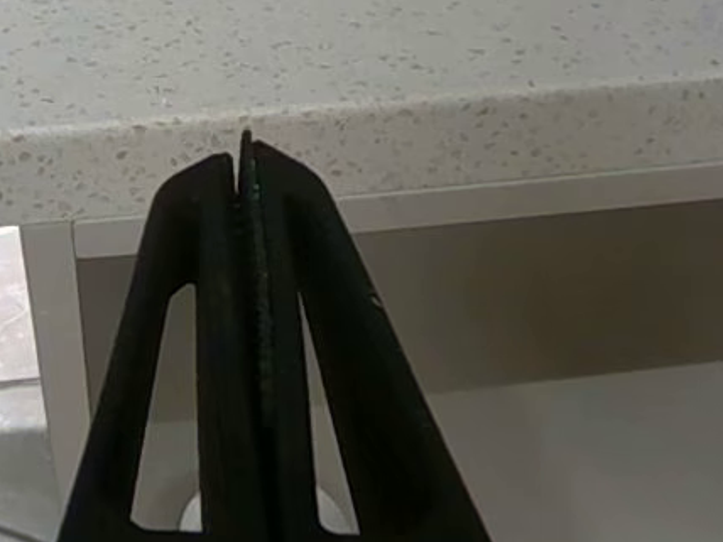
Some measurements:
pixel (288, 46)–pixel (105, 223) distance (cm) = 8.7
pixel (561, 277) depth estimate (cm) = 86.1
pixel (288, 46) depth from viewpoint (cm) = 37.0
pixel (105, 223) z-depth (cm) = 35.7
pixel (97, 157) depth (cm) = 33.3
